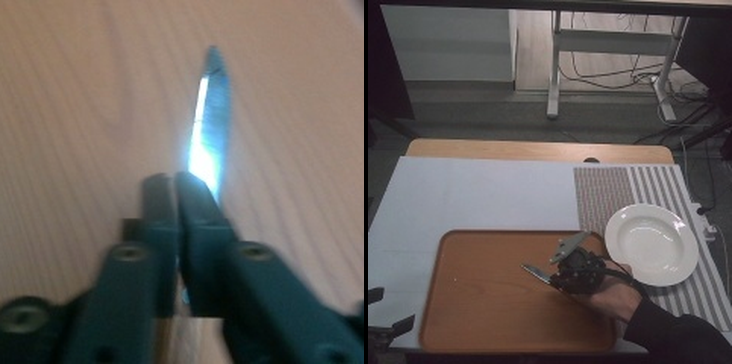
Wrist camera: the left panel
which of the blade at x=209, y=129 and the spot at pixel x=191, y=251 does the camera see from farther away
the blade at x=209, y=129
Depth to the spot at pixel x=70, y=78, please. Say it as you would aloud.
sixteen centimetres
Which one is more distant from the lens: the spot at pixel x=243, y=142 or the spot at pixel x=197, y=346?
the spot at pixel x=243, y=142
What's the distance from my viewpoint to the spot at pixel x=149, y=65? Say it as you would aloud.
sixteen centimetres
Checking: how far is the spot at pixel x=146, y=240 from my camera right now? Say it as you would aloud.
eight centimetres
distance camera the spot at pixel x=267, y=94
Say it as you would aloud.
sixteen centimetres
